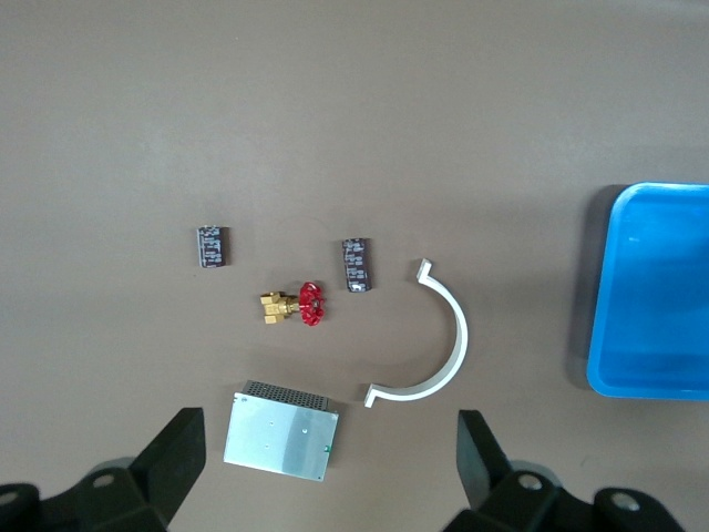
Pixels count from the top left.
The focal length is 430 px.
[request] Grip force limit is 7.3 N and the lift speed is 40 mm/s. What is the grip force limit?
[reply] The grip force limit is 7.3 N.
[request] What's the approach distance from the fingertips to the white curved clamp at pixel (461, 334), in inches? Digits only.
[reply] 14.0
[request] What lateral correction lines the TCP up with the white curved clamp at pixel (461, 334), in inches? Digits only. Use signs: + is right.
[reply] 5.3
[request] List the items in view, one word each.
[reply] Capacitors, valve, handle, box, bin, gripper
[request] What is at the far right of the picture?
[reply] It is an empty blue plastic bin.
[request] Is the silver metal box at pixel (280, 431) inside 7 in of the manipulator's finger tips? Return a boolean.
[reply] False
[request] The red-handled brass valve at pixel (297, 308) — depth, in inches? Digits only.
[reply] 20.1
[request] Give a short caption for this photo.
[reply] Several small hardware parts and a plastic bin are spread out on a plain surface in front of a robot gripper.
